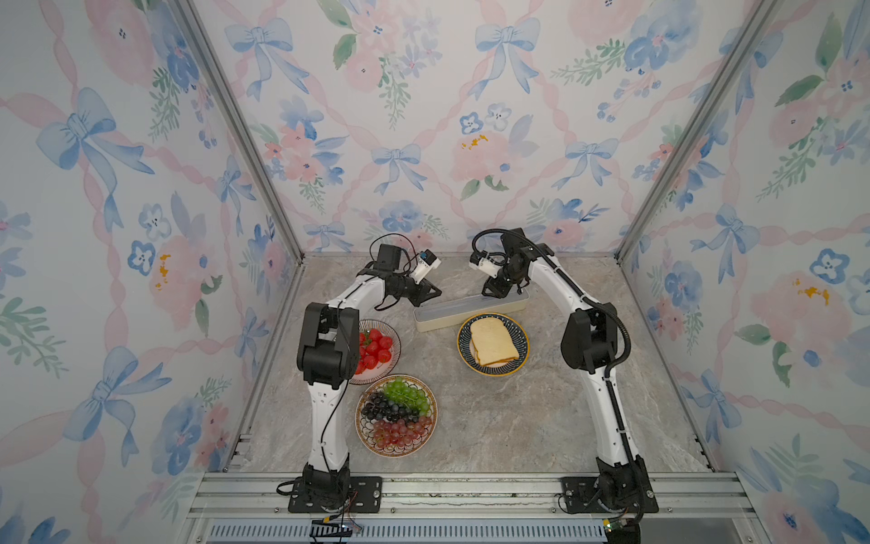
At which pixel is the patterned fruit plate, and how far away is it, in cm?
(364, 429), 83.2 cm
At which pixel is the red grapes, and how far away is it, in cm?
(399, 433), 80.6 cm
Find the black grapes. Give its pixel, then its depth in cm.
(377, 407), 84.9 cm
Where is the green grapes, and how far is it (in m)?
(399, 391), 0.880 m
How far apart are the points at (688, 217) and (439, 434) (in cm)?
90.3
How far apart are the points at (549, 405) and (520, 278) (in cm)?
34.3
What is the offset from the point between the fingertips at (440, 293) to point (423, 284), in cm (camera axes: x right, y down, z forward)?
-4.4, -2.4, -10.1
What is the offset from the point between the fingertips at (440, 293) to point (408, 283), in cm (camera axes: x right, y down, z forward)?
-8.5, -2.8, -9.5
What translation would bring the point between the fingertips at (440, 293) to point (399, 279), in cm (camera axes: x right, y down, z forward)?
-10.7, -3.9, -10.4
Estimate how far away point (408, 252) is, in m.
0.890
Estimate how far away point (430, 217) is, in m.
1.157
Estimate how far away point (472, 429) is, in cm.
85.7
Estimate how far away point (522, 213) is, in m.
1.141
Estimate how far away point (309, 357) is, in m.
0.584
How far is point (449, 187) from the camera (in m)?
1.065
